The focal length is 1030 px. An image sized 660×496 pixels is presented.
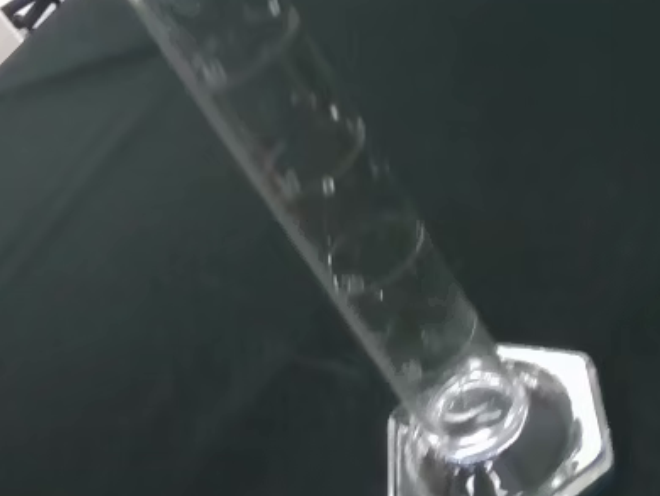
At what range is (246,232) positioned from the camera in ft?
1.372

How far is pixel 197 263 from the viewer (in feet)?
1.374

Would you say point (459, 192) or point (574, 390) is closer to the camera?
point (574, 390)

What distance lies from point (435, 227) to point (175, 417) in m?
0.110

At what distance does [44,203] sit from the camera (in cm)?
54.4

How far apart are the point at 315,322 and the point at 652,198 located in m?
0.114

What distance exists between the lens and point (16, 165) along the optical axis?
611mm

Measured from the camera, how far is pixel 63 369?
410 mm

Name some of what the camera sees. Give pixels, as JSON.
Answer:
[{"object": "graduated cylinder", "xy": [305, 176]}]

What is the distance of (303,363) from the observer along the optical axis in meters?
0.339

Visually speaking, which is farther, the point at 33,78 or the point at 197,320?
the point at 33,78

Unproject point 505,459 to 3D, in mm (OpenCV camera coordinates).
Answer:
(43, 52, 264)

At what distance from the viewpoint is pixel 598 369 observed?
279mm

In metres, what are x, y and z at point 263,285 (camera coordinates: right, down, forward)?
(-0.025, 0.014, 0.383)

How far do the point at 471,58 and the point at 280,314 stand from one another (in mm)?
144

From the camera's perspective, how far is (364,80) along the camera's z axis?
465 millimetres

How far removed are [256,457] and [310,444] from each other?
0.74 inches

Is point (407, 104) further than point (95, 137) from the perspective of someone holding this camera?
No
